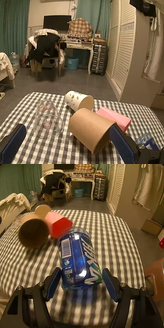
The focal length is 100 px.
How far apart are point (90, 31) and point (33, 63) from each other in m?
1.57

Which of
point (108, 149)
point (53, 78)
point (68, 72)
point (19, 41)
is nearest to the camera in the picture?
point (108, 149)

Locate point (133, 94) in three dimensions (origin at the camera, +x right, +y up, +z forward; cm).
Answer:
(73.5, -14.8, 130.6)

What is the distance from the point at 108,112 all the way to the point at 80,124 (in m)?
0.10

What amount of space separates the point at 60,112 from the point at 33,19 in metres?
3.10

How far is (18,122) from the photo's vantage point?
0.24 meters

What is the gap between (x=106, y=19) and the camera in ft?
7.38

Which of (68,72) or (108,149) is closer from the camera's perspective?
(108,149)

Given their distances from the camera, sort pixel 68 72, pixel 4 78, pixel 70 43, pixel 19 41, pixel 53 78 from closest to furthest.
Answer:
pixel 4 78
pixel 53 78
pixel 70 43
pixel 68 72
pixel 19 41

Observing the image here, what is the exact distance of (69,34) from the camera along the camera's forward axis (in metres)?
2.30

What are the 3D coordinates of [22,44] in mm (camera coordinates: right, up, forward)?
(-1767, 1259, 2638)

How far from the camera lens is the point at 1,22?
2120mm

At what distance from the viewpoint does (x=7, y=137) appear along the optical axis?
0.201ft

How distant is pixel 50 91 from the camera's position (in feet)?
4.83

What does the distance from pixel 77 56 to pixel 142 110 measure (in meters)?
2.39

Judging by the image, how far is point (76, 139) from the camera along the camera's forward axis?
231 millimetres

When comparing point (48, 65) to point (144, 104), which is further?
point (48, 65)

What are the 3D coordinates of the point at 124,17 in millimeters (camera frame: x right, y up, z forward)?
(781, 1140, 1411)

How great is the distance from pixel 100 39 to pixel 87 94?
143.6cm

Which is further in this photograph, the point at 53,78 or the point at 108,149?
the point at 53,78

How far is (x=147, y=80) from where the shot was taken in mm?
1210

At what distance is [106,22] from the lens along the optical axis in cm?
229.0

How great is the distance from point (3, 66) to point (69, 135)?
1.37 meters
